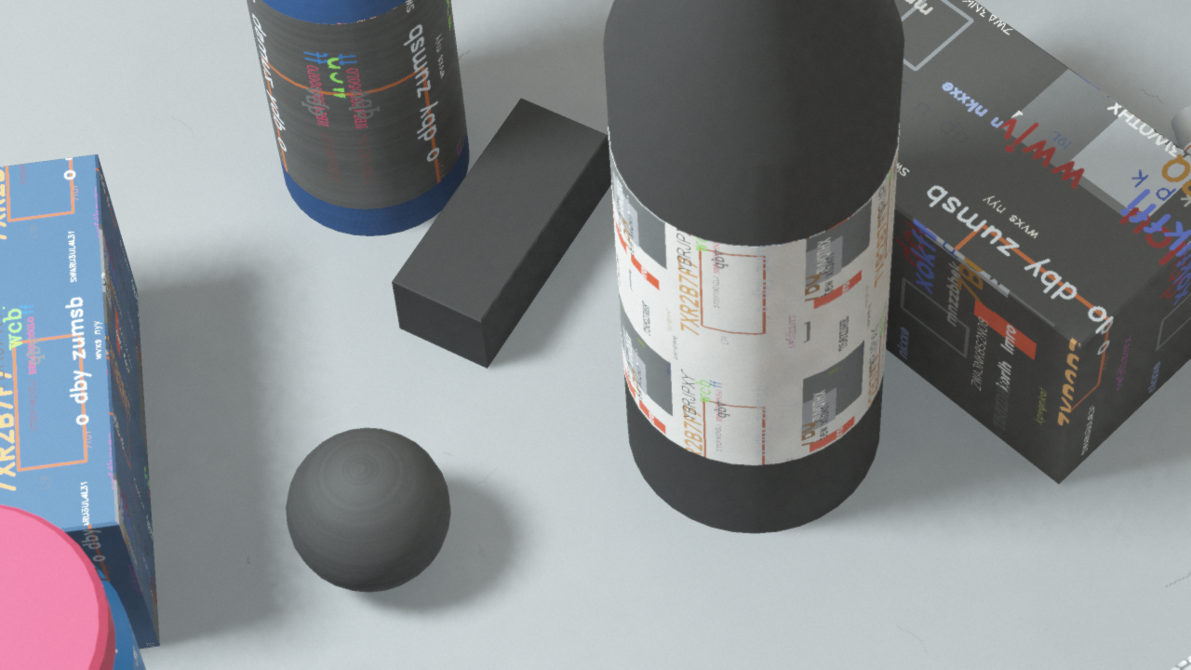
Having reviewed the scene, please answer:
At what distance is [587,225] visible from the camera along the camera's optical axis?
1015 millimetres

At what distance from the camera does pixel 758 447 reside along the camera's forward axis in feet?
2.988

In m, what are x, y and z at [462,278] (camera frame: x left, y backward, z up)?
(0.040, -0.974, 0.017)

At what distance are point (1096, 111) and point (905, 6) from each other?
0.066m

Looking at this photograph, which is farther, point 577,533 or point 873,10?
point 577,533

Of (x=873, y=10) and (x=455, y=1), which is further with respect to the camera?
(x=455, y=1)

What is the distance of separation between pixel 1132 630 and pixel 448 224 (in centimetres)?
23.8

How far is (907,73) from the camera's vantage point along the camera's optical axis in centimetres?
94.7

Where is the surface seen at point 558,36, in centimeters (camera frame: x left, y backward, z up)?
(1.2, -105.6, 9.7)

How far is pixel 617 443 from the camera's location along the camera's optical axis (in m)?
0.972

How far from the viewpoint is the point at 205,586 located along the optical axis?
3.120 feet

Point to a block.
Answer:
(502, 233)

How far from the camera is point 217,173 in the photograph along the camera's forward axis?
40.62 inches

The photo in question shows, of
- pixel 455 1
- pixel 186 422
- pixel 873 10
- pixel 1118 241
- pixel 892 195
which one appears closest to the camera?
pixel 873 10

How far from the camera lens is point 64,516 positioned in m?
0.881

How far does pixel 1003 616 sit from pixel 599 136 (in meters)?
0.195

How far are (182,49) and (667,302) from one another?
263 millimetres

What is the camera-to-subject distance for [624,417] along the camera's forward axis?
3.203ft
